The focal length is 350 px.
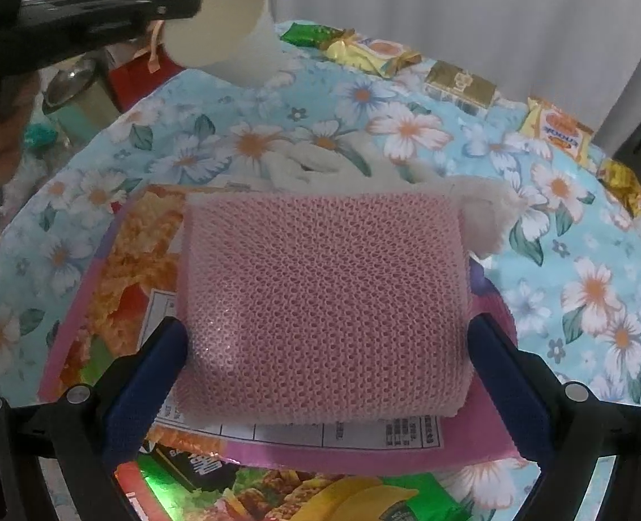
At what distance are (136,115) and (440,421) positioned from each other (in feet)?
1.265

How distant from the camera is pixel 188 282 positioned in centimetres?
11.3

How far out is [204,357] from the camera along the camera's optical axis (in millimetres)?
107

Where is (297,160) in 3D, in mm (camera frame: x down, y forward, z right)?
(-83, 283, -20)

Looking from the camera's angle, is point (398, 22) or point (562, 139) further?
point (398, 22)

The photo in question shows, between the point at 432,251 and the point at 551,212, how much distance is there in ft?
0.727

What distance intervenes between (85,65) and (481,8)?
117.8cm

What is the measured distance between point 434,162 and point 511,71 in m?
0.884

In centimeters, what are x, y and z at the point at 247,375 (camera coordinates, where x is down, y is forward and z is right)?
(3.7, 10.6, -2.3)

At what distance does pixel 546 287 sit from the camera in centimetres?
22.8

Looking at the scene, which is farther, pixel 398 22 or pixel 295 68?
pixel 398 22

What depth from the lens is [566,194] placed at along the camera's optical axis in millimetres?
266

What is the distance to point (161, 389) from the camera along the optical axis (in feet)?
0.288

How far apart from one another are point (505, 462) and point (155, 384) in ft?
0.680

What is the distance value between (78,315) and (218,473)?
0.348 feet

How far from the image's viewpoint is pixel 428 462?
0.383ft

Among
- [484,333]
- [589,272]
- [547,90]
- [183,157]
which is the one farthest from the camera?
[547,90]

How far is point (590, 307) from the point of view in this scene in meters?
0.219

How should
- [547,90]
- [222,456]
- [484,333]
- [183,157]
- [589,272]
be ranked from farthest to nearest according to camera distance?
[547,90]
[183,157]
[589,272]
[222,456]
[484,333]

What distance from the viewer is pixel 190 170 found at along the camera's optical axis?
0.280m

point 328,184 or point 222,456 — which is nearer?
point 222,456

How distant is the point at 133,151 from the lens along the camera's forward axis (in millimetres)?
295

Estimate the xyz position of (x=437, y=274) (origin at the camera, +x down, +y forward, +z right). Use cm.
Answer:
(0.5, 11.1, 3.9)
